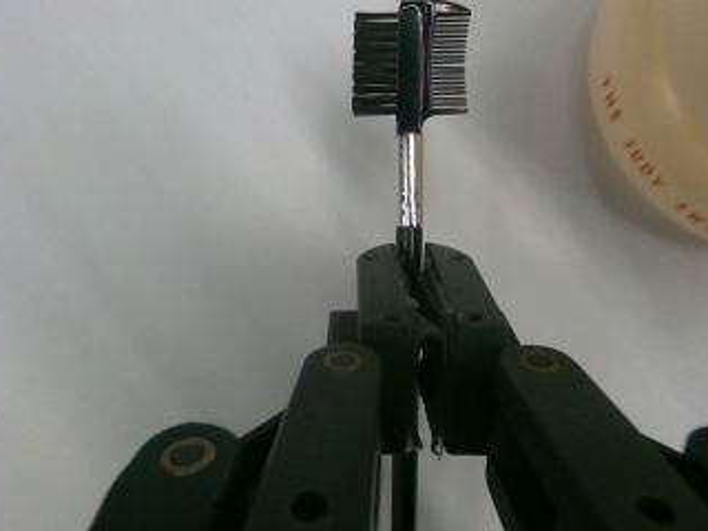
Any idea how far pixel x=67, y=140 is from pixel x=651, y=306 (centimetres)? Tell me briefly.
approx 18.2 cm

Please tell me the depth of pixel x=445, y=485 as seen from the camera. I need it in centimetres. Answer in a sentence.
The camera is 13.4 cm from pixel x=445, y=485.

For this image, determine the depth of pixel x=67, y=140. I need it in centimetres. Tell me briefly.
Estimated at 15.0 cm.

